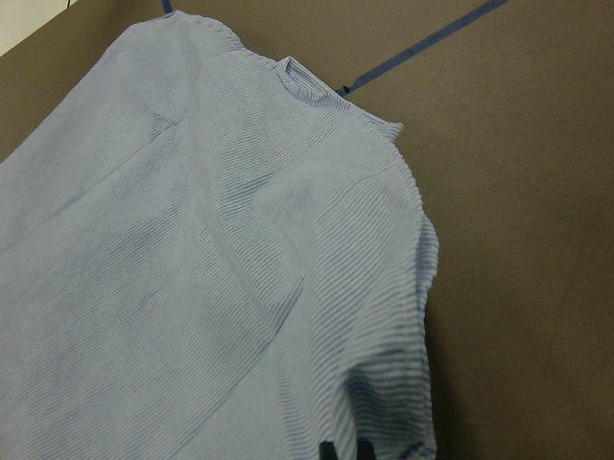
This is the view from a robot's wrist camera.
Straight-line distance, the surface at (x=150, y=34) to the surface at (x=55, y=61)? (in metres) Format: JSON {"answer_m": 0.20}
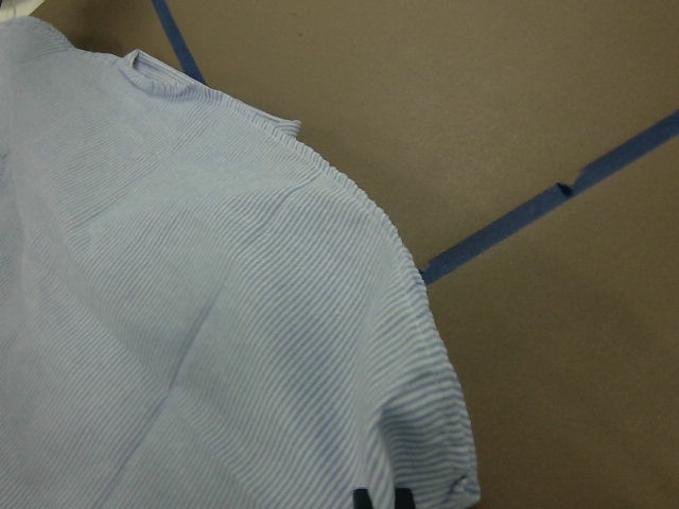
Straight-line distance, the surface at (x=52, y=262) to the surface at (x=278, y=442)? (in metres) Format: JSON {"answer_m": 0.18}
